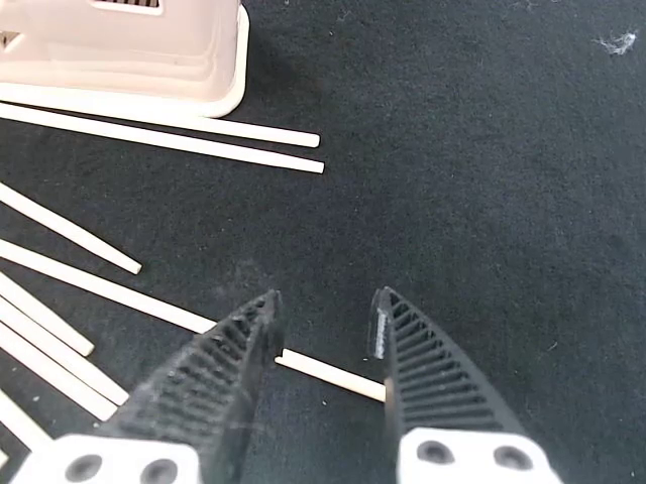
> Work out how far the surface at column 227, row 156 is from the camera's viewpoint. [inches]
7.9
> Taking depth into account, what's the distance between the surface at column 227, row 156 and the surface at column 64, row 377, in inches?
4.2
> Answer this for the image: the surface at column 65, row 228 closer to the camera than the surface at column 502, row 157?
yes
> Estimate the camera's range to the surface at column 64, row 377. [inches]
6.5
